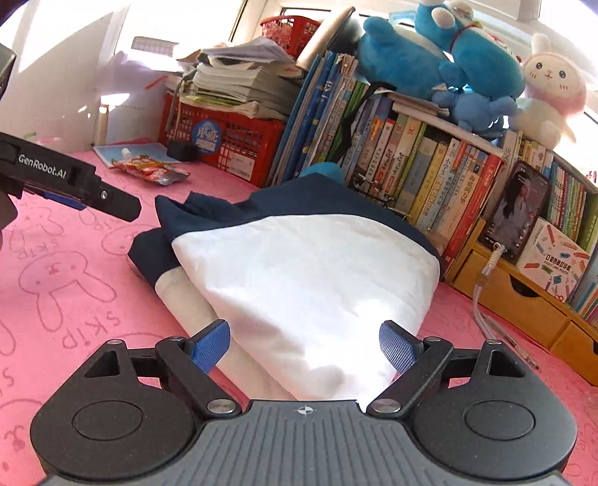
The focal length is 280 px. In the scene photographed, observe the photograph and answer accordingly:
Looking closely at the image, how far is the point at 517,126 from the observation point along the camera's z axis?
0.36 m

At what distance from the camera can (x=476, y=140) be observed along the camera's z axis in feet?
1.17

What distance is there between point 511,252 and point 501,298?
0.08m

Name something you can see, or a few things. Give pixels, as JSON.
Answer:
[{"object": "garment", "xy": [299, 277]}]

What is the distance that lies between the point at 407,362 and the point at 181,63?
2.475 ft

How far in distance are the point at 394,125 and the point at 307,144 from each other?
0.519 feet

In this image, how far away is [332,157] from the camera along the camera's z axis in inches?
18.58

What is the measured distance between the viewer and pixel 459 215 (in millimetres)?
404

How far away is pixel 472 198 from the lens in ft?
1.23

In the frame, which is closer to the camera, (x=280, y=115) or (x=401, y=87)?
(x=401, y=87)

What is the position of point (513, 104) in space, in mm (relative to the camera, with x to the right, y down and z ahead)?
(350, -258, 319)

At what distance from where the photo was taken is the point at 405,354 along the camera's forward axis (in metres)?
0.10

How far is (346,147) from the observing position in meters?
0.46

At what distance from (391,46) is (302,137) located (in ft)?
0.80

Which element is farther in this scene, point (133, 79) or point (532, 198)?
point (133, 79)

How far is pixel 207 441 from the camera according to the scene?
4.3 centimetres

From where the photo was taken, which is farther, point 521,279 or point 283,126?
point 283,126

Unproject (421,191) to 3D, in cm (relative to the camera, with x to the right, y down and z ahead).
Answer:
(19.5, -11.2, 43.4)
